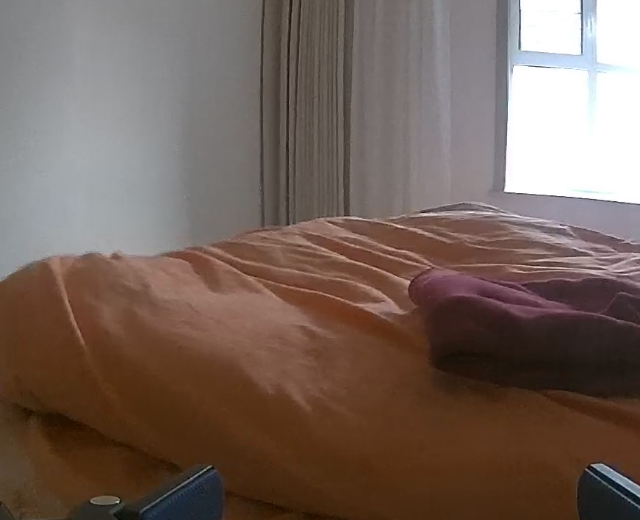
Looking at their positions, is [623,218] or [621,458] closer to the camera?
[621,458]

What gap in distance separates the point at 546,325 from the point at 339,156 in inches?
115.51

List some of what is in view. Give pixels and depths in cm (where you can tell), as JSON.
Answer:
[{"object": "orange duvet", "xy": [261, 344], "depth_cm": 47.1}, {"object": "window", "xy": [610, 84]}, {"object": "dark maroon garment", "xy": [548, 333], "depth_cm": 36.8}]

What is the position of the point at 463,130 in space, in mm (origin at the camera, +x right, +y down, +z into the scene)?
(797, -757, 3028)

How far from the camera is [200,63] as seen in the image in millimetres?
2672

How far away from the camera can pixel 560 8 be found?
330.6 cm

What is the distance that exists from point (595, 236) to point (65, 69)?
6.113ft

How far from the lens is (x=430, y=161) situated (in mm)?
3051

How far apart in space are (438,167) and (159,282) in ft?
8.653

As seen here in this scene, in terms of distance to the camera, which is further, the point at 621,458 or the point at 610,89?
the point at 610,89

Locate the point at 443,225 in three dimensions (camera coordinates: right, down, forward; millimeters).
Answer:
(224, -66, 995)

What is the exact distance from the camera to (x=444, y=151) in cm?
301.3

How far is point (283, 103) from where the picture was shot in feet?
10.745

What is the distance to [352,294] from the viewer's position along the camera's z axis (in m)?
0.660

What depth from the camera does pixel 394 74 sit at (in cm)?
303.7

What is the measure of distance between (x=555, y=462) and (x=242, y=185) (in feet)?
9.859

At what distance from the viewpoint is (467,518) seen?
31.2 centimetres

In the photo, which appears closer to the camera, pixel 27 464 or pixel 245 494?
pixel 245 494
